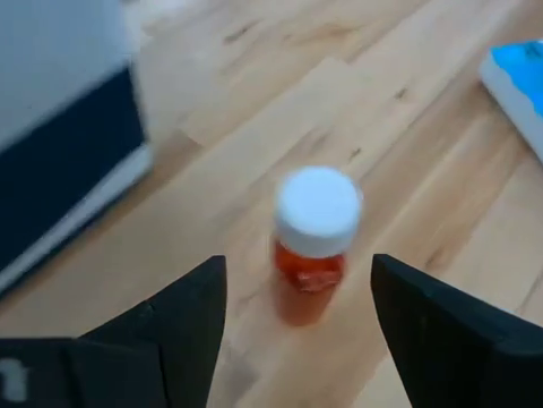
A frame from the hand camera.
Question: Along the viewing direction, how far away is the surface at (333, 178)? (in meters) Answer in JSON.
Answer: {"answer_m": 0.13}

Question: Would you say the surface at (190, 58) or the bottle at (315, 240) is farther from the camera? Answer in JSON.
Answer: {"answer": "surface at (190, 58)"}

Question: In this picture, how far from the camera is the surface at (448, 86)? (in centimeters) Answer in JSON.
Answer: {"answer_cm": 31}

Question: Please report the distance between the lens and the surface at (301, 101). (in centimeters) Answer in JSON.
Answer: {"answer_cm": 30}

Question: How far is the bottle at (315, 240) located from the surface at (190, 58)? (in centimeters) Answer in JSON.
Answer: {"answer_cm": 26}

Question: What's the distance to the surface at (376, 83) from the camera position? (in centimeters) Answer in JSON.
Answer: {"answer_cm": 31}

